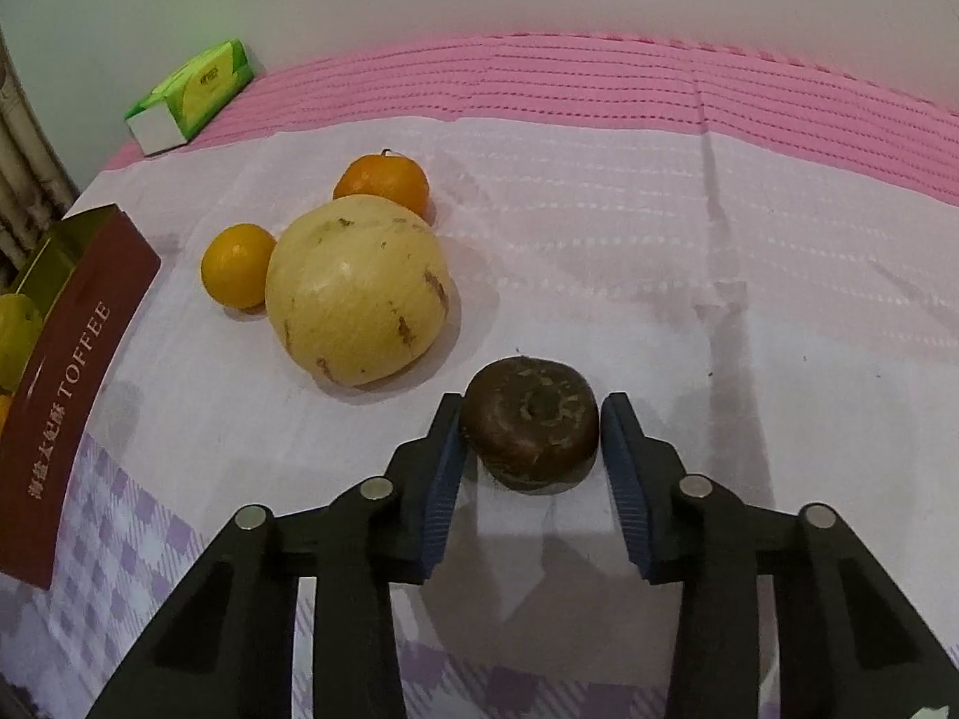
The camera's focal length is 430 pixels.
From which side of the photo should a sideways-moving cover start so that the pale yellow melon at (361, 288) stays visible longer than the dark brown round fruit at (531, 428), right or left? right
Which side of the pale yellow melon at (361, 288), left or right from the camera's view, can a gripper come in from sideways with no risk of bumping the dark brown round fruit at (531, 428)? left
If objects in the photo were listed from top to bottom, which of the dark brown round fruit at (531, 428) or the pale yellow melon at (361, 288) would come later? the dark brown round fruit
